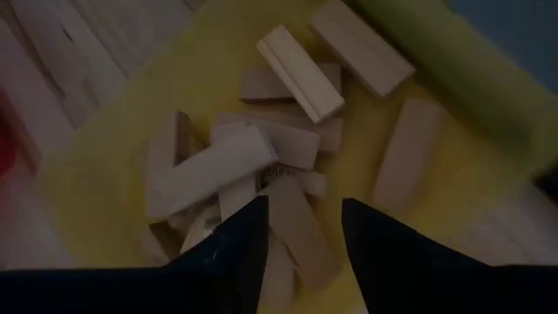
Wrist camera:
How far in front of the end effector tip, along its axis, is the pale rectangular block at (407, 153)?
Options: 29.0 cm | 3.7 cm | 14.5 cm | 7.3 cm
7.3 cm
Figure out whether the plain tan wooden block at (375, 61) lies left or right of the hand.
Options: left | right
right
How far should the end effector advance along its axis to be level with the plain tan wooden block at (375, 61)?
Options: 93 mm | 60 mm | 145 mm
93 mm
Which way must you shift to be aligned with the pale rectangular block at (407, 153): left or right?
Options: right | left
right
